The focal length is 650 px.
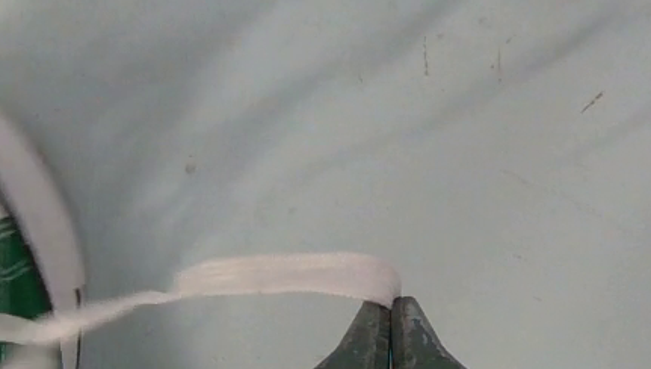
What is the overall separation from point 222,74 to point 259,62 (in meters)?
0.016

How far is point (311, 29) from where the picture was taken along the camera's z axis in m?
0.269

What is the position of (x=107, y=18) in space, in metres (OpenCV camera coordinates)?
(-0.090, -0.069, 0.287)

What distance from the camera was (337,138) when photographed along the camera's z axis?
270 mm

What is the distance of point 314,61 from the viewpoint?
0.270 metres

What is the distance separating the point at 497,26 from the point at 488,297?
0.108 metres

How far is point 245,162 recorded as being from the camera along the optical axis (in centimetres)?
27.9

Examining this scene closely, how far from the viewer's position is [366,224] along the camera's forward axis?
0.270 meters

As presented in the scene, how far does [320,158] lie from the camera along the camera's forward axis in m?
0.272

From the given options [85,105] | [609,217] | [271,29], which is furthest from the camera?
[85,105]

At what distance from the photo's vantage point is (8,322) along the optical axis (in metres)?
0.252

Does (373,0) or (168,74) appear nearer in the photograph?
(373,0)

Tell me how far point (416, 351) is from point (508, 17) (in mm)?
183

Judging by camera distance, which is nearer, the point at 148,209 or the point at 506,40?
the point at 506,40

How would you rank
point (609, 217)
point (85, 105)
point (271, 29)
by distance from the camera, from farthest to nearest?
point (85, 105) > point (271, 29) > point (609, 217)

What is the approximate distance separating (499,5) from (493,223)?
0.280 ft

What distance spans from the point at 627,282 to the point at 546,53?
0.317ft

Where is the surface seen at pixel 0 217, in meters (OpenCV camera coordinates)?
(-0.127, 0.013, 0.268)

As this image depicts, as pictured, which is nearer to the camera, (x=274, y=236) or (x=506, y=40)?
(x=506, y=40)

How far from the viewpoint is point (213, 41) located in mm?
278

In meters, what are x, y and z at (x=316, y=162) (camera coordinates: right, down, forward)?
(-0.003, -0.009, 0.272)

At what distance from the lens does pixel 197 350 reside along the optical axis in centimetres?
29.0
